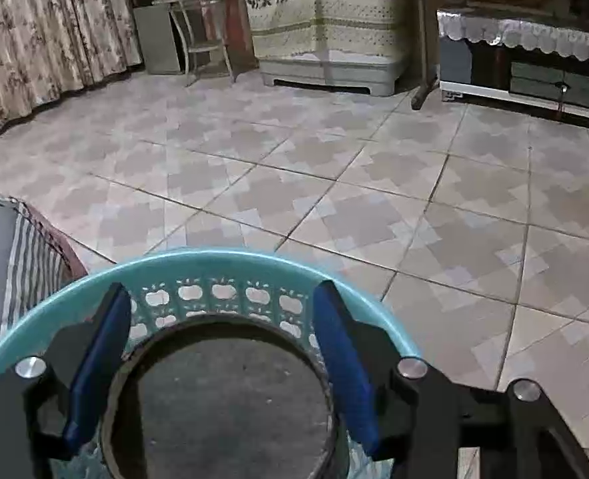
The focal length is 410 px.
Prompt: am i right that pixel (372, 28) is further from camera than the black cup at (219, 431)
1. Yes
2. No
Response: 1

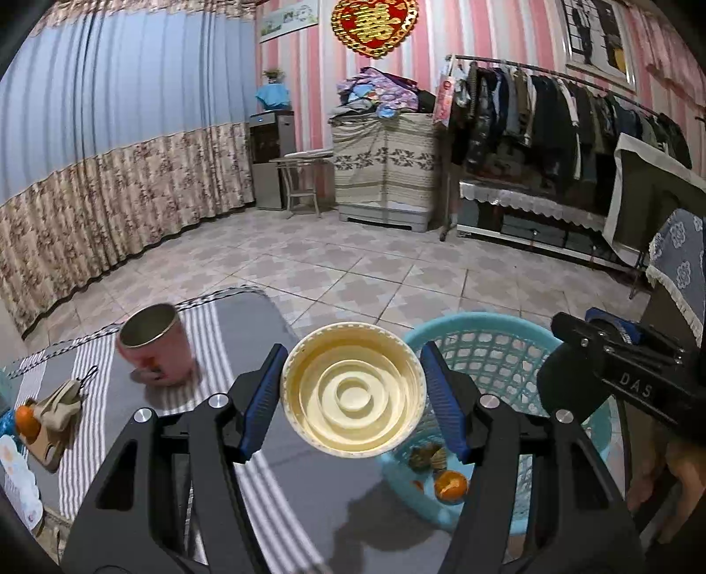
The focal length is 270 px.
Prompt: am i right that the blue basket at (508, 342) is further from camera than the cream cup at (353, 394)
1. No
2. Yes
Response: 2

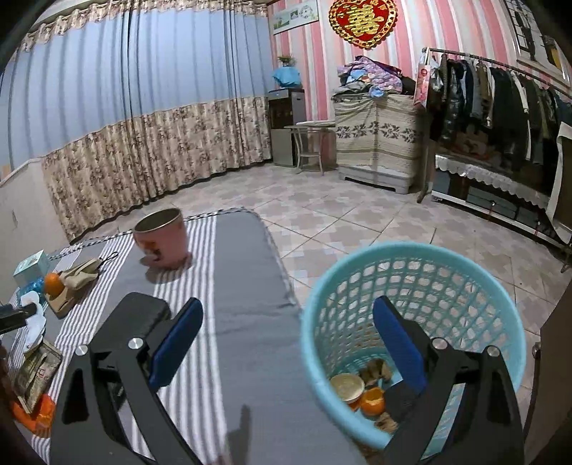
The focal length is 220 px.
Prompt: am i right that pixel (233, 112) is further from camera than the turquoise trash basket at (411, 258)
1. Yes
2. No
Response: 1

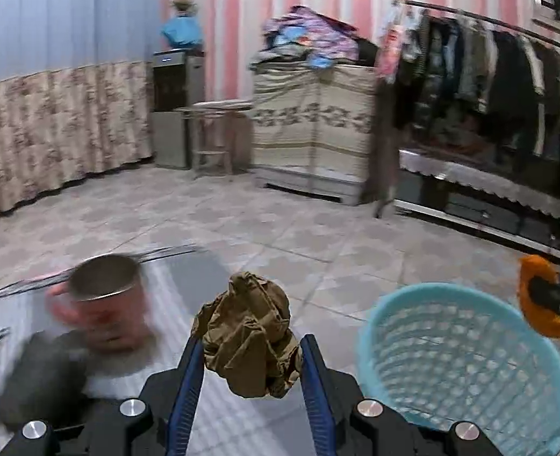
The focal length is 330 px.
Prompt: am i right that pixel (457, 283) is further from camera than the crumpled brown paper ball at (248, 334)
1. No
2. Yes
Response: 2

